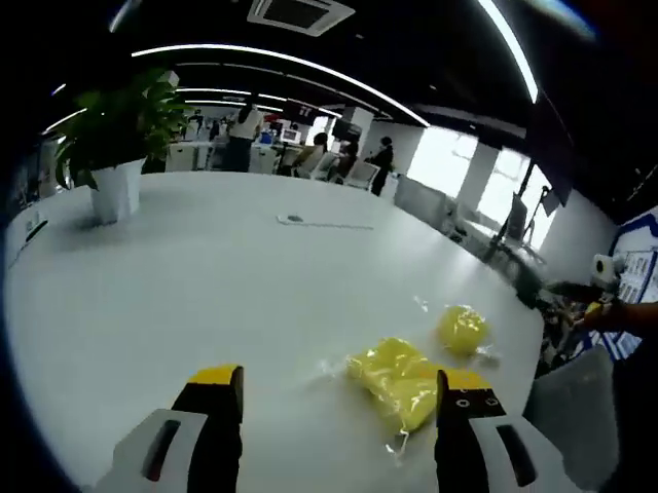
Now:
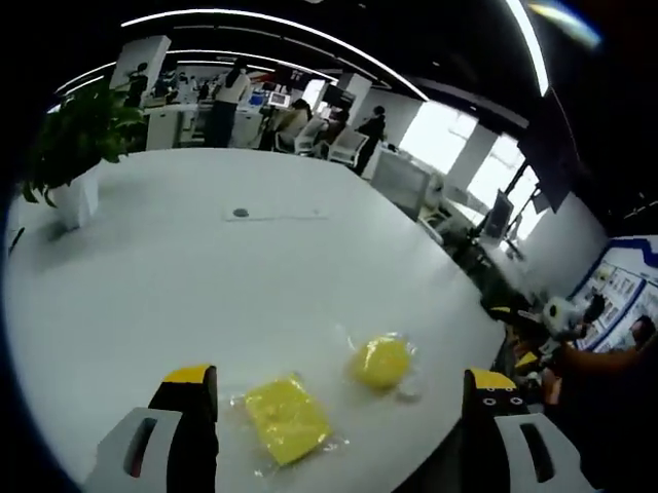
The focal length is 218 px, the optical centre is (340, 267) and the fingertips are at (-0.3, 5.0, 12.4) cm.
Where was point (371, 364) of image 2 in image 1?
[461, 328]
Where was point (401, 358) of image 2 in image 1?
[482, 326]
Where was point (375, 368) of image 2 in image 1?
[465, 331]
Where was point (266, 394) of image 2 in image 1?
[380, 355]
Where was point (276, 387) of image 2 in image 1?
[388, 347]
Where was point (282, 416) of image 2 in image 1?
[402, 374]
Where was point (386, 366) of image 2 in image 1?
[473, 329]
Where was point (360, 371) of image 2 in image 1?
[451, 335]
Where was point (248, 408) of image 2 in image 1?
[363, 371]
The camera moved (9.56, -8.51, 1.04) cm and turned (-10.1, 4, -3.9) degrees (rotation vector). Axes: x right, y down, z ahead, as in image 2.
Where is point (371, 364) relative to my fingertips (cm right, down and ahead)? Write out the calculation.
In image 1: (461, 328)
Lens distortion: significant, but it mostly cancels in the depth
Corrected for the turn = (461, 328) rotated by (10.1, -4, 3.9) degrees = (435, 294)
Disparity in y = 294 - 364 = -70 px
Pixels from centre = 294 - 267 = 27 px
Depth = (focal length · move down - pixels from centre · move ahead) / disparity = (218 · (-8.51) - 27 · 1.04) / (-70) = (-1855.18 - 28.08) / (-70) = -1883.26 / (-70) = 26.9 cm
Right of the camera ≈ 4.2 cm
Down from the camera ≈ 13.0 cm
From the fingertips = (right, down, depth) - fingertips = (4.2, 13.0, 26.9) - (-0.3, 5.0, 12.4) = (4.5, 8.0, 14.5) cm
Between the fingers? no
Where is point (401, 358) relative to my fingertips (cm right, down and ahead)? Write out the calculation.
In image 1: (482, 326)
Lens distortion: significant, but it mostly cancels in the depth
Corrected for the turn = (482, 326) rotated by (10.1, -4, 3.9) degrees = (454, 293)
Disparity in y = 293 - 358 = -65 px
Pixels from centre = 293 - 267 = 26 px
Depth = (focal length · move down - pixels from centre · move ahead) / disparity = (218 · (-8.51) - 26 · 1.04) / (-65) = (-1855.18 - 27.04) / (-65) = -1882.22 / (-65) = 29.0 cm
Right of the camera ≈ 8.9 cm
Down from the camera ≈ 13.5 cm
From the fingertips = (right, down, depth) - fingertips = (8.9, 13.5, 29.0) - (-0.3, 5.0, 12.4) = (9.2, 8.5, 16.6) cm
Between the fingers? no
